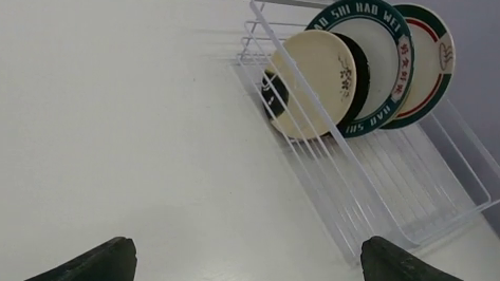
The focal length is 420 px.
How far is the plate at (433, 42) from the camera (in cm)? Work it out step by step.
Actual size: about 15.6 cm
Opposite edges: (416, 121), (428, 9)
Size in pixels = sqrt((428 - 416)^2 + (121 - 9)^2) = 113 px
Distance = focal length * actual size / size in pixels = 420 * 15.6 / 113 = 58.0 cm
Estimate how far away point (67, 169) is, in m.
0.43
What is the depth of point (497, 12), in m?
0.73
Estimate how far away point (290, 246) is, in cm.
51.8
